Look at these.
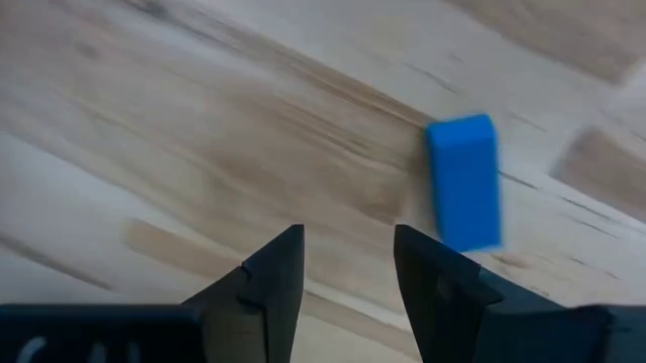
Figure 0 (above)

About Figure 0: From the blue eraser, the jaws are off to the left as seen in the photo.
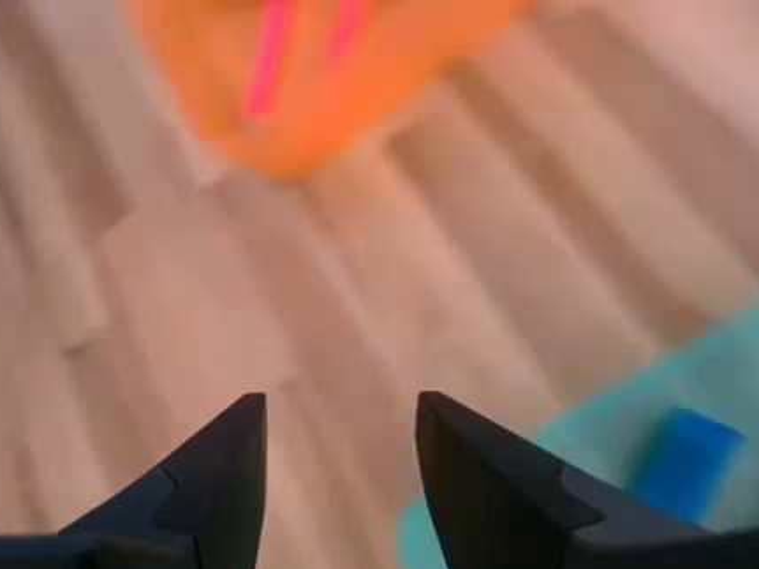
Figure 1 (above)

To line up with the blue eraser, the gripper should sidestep right.
